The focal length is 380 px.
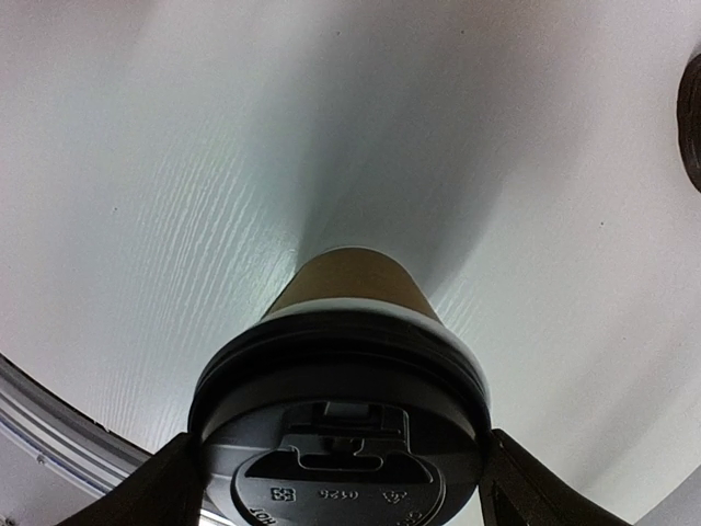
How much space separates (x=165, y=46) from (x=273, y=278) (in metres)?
0.131

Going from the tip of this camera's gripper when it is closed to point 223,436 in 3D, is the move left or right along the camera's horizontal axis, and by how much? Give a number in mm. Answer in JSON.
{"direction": "left", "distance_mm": 27}

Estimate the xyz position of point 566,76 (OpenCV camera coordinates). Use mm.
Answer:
(108, -90, 144)

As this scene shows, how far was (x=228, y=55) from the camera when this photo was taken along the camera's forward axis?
15.1 centimetres

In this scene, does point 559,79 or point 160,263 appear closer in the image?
point 559,79

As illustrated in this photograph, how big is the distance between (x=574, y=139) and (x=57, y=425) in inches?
17.09

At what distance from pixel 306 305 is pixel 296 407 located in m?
0.026

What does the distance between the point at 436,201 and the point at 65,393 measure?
31.5 cm

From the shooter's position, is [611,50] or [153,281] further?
[153,281]

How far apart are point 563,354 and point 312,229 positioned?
0.167 m

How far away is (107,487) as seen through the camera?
0.266m

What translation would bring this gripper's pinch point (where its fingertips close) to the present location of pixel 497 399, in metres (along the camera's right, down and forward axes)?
(0.098, 0.033, 0.119)

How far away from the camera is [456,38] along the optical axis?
143mm

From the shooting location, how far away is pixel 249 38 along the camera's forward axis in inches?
5.81

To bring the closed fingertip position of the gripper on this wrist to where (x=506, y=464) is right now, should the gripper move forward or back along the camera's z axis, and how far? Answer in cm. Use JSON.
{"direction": "back", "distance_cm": 1.9}

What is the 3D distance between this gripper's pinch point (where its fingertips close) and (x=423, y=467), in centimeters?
2.3

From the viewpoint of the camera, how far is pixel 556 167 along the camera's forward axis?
0.161 meters

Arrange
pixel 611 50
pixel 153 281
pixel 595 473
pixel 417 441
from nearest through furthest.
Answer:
pixel 417 441 → pixel 611 50 → pixel 153 281 → pixel 595 473

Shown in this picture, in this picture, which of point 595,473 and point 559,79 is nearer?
point 559,79

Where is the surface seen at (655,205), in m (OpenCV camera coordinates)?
(0.178, -0.033, 0.162)

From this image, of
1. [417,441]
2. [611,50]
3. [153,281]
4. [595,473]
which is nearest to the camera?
[417,441]

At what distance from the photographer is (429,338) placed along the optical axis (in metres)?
0.088

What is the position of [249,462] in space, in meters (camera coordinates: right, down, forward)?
(-0.023, 0.048, 0.081)

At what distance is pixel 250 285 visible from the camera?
0.631ft

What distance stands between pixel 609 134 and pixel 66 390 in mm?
410

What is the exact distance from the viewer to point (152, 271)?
193 millimetres

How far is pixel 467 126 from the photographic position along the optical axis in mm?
158
